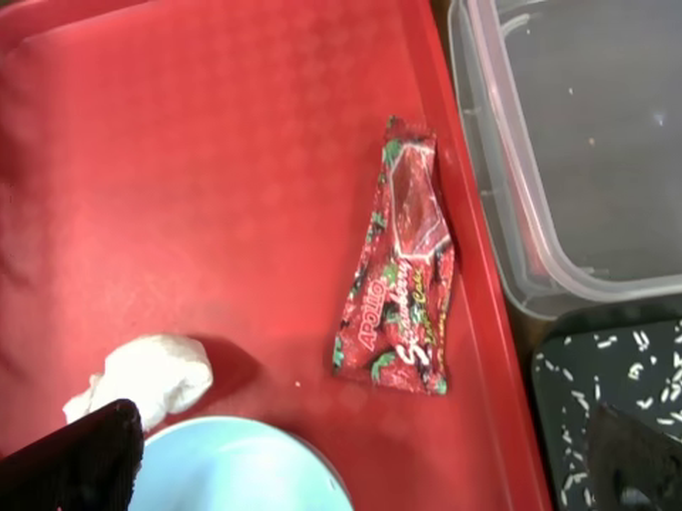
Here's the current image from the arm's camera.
distance from camera to the bowl at 246,469? I need it in centimeters. Answer in JSON.
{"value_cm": 22.8}
distance from camera to the snack wrapper at 402,263? I need it in centimeters. Answer in JSON.
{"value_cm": 23.1}
distance from camera to the black tray at 651,372? I need it in centimeters. Answer in JSON.
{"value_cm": 20.4}
distance from camera to the tissue at 147,376? I need it in centimeters. Answer in JSON.
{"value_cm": 21.4}
distance from camera to the red tray at 196,142? I need it in centimeters. Answer in JSON.
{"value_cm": 27.2}
distance from camera to the tub at 651,142? I need it in centimeters. Answer in JSON.
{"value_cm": 22.2}
Camera distance of the point at 27,381? I need it in centimeters. Answer in JSON.
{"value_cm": 26.3}
